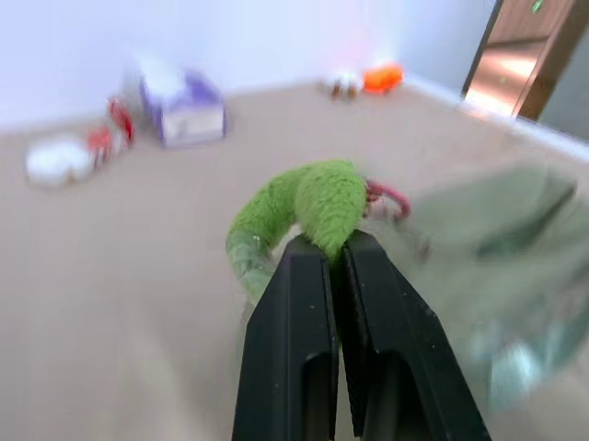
the green plush keychain camera depth = 4 inches.
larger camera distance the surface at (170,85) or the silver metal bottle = Silver metal bottle not visible.
